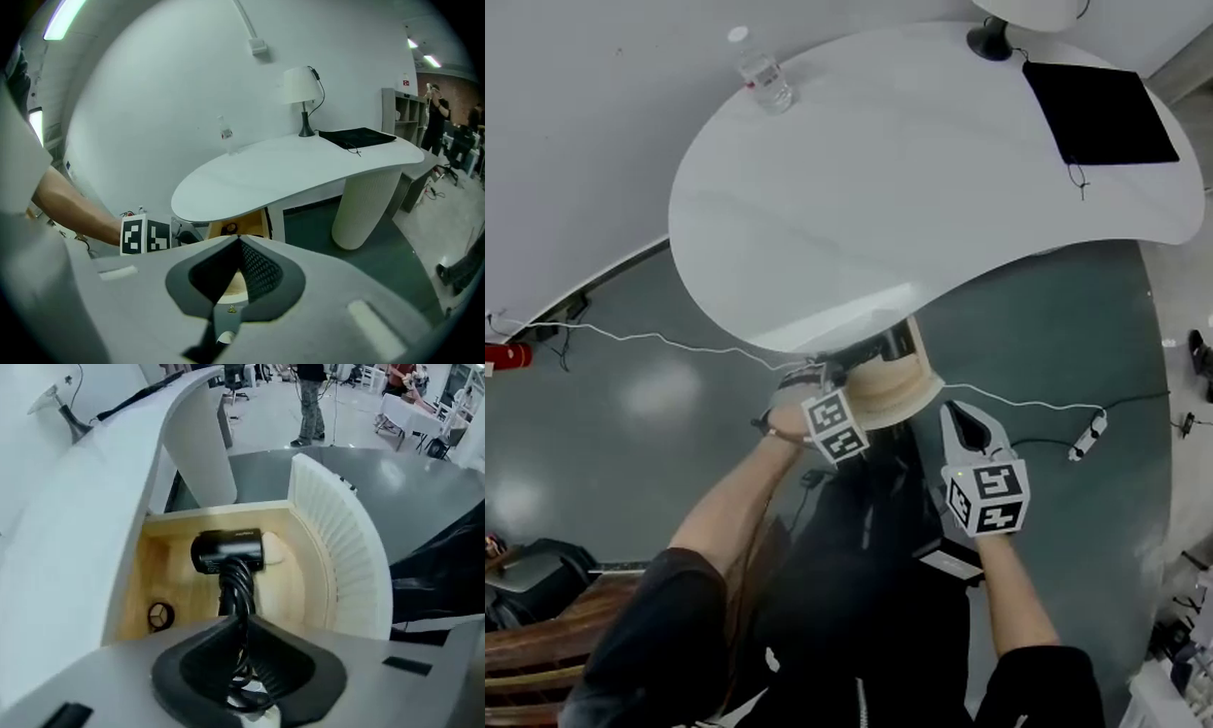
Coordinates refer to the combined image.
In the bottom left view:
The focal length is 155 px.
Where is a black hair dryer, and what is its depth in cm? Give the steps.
Position in the image: (229, 550)
Endpoints: (190, 553), (262, 549)
Span in the image = sqrt((262 - 190)^2 + (553 - 549)^2) = 72 px
Actual span ≈ 11.4 cm
Depth = focal length * actual span / span in the image = 155 * 11.4 / 72 = 24.5 cm
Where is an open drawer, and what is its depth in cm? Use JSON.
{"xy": [164, 577], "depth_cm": 29.2}
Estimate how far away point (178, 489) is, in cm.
118.9
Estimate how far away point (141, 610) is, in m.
0.236
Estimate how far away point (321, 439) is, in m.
1.641
